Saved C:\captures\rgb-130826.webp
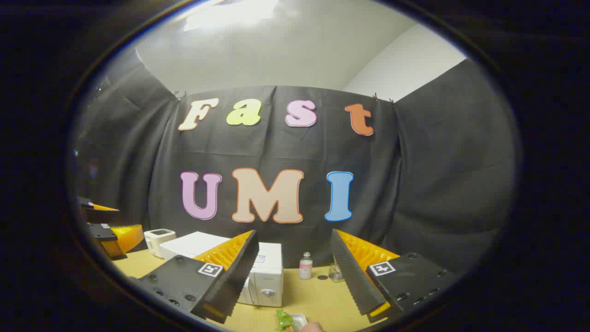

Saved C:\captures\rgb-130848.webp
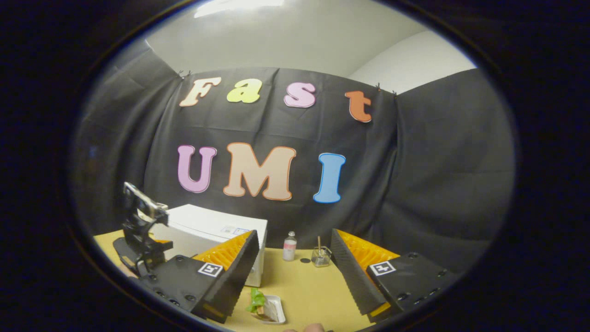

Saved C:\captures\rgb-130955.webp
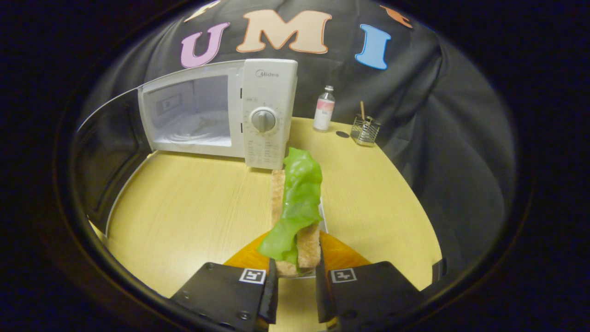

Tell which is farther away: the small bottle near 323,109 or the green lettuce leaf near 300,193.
The small bottle.
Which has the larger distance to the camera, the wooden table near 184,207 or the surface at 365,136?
The surface at 365,136.
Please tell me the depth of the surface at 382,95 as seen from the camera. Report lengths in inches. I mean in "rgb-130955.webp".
About 20.8 inches.
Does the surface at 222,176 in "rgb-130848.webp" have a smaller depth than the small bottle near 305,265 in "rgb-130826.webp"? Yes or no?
No.
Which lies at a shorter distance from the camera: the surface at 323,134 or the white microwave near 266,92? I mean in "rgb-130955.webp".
The white microwave near 266,92.
